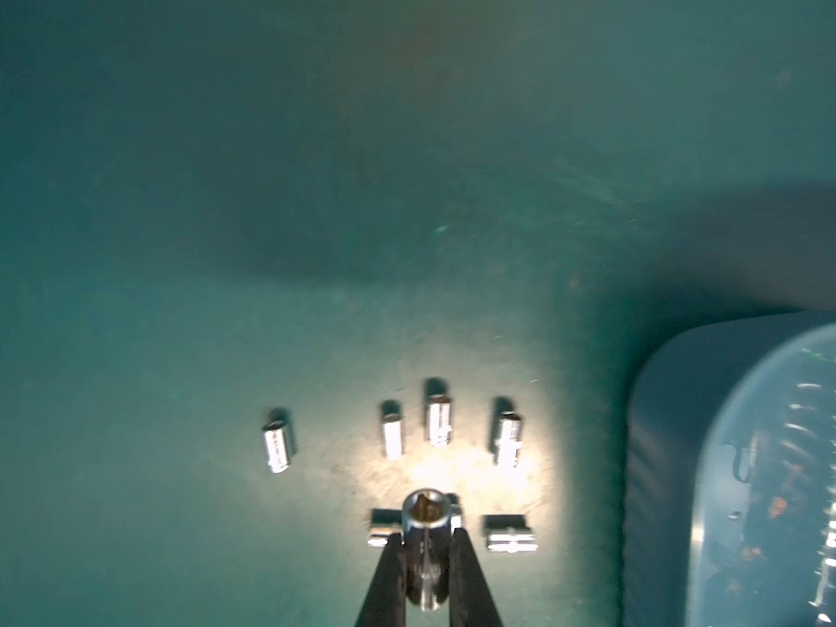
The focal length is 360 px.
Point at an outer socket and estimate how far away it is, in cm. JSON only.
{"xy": [440, 404], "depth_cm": 17.5}
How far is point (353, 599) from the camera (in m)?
0.203
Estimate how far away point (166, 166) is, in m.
0.157
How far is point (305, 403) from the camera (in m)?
0.181
